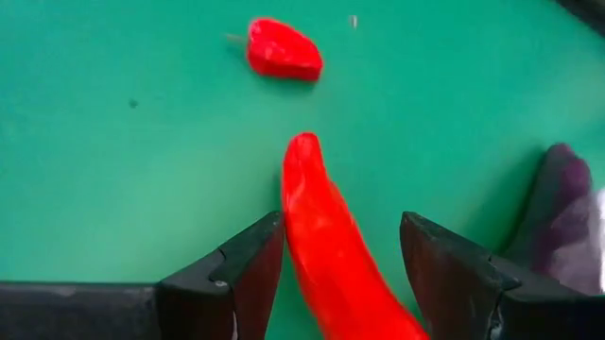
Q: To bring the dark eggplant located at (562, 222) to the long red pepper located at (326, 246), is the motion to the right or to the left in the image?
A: left
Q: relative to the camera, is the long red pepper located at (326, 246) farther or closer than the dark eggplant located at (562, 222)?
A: closer
